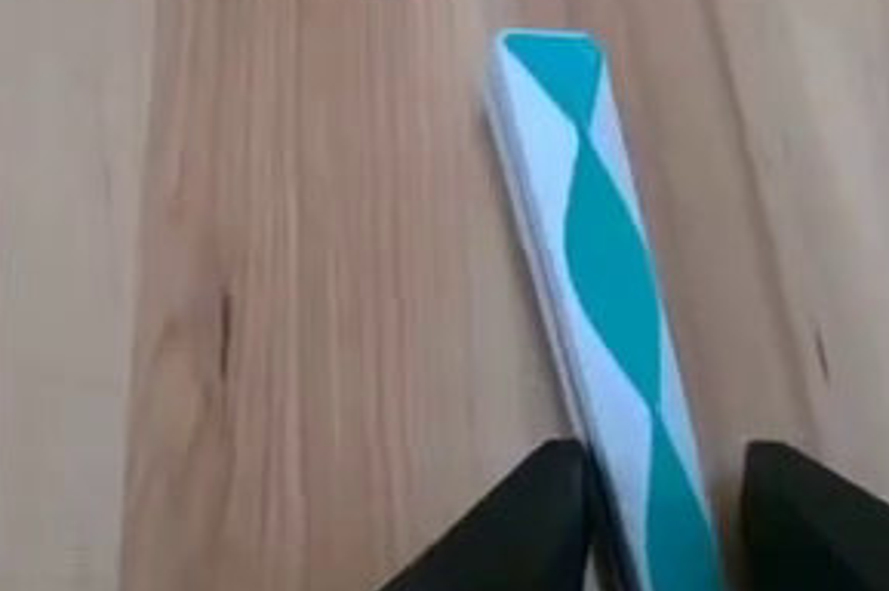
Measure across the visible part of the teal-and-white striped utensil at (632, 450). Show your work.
Physical size ≈ 1.1 cm
Edge pixels: (594, 459), (693, 436)
Size in pixels = √((693 - 594)² + (459 - 436)²) = 102 px
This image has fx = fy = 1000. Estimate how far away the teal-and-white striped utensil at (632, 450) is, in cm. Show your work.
Distance from the camera = focal length · physical size / size in pixels = 1000 · 1.1 / 102 = 10.8 cm
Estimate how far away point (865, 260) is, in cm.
12.3
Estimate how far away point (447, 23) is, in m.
0.129
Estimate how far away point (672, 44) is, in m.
0.132
